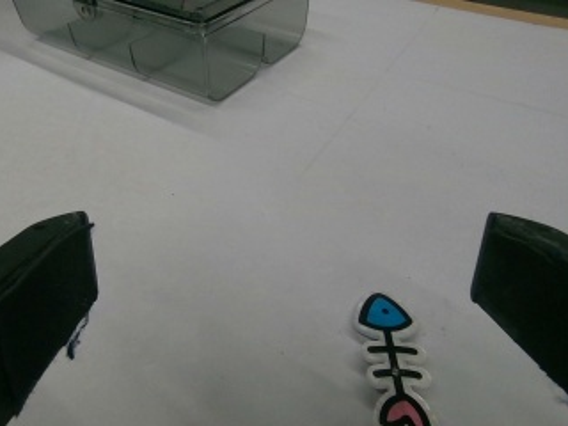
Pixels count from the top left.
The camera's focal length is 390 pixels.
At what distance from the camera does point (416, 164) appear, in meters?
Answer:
Point (416, 164) appears at a camera distance of 0.203 m.
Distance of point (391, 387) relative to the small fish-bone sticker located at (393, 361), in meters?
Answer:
The vector from the small fish-bone sticker located at (393, 361) to point (391, 387) has a length of 0.009 m.
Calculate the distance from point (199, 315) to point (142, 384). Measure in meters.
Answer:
The Euclidean distance from point (199, 315) to point (142, 384) measures 0.029 m.
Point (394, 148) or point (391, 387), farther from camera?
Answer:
Of point (394, 148) and point (391, 387), the one with the larger depth is point (394, 148).
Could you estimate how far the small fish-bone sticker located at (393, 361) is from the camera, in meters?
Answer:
Looking through the camera, the small fish-bone sticker located at (393, 361) is about 0.121 m away.
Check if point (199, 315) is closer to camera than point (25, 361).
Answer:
Nope
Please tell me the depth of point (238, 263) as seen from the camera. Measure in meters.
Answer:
Relative to the camera, point (238, 263) sits at a depth of 0.152 m.
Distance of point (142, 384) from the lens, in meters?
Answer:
Relative to the camera, point (142, 384) sits at a depth of 0.117 m.
